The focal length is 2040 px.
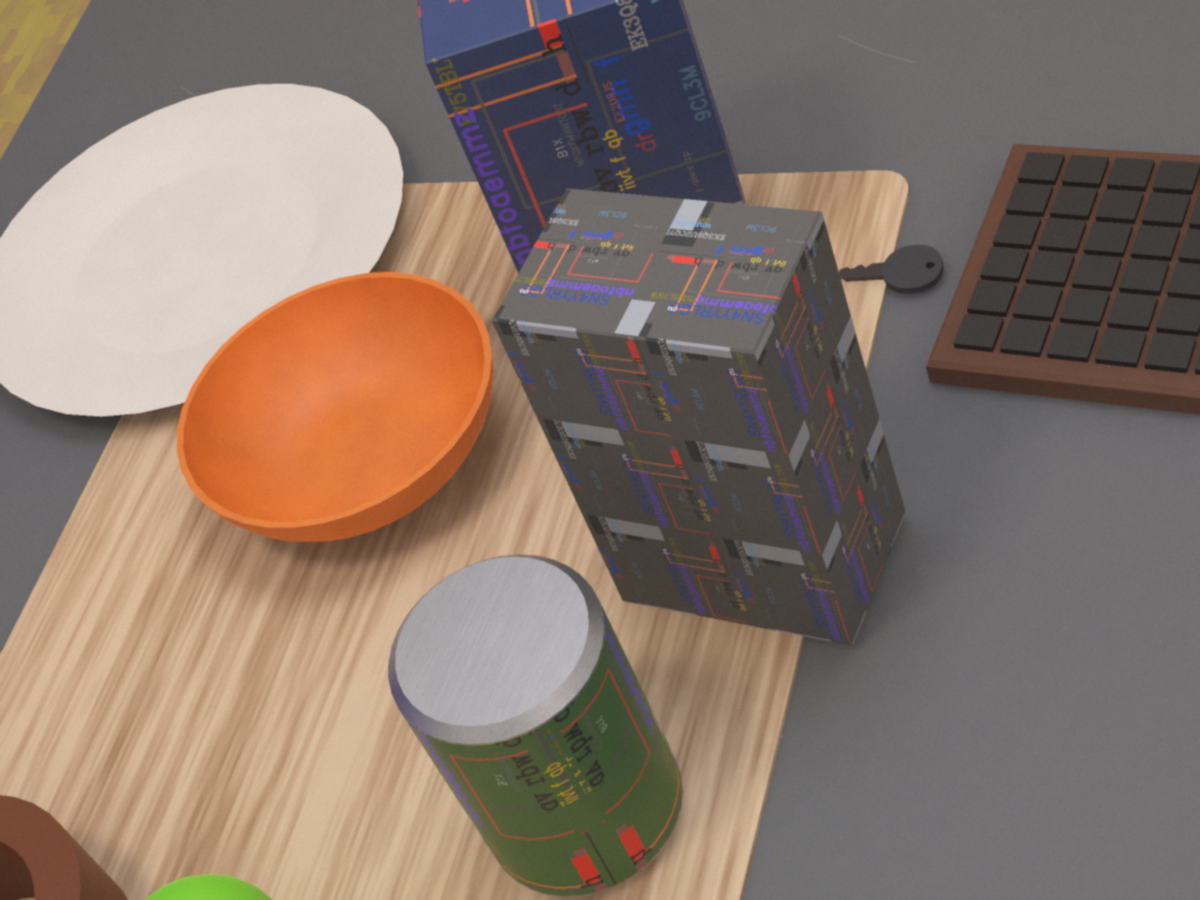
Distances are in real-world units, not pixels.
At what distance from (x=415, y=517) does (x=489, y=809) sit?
0.680 ft

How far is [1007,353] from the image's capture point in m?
0.809

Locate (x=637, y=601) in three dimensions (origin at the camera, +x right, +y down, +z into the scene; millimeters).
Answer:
(15, 59, 793)

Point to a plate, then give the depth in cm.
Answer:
[187, 241], 101.7 cm

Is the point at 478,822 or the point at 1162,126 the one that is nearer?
the point at 478,822

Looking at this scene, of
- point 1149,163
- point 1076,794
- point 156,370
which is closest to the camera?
point 1076,794

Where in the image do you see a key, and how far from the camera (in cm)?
[902,270], 86.6 cm

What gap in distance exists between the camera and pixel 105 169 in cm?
106.2

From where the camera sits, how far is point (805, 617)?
0.751 metres

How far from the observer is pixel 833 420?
0.705 metres

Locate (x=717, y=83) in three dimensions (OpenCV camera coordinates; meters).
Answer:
(0.057, -0.178, 0.990)

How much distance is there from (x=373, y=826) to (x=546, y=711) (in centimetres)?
15.3

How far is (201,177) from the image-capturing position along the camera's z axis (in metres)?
1.048

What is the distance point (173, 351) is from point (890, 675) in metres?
0.399

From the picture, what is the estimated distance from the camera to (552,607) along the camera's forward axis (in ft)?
2.175

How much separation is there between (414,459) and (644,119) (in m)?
0.177

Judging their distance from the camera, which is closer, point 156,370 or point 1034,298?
point 1034,298

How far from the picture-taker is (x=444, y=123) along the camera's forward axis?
40.59 inches

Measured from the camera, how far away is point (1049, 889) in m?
0.675
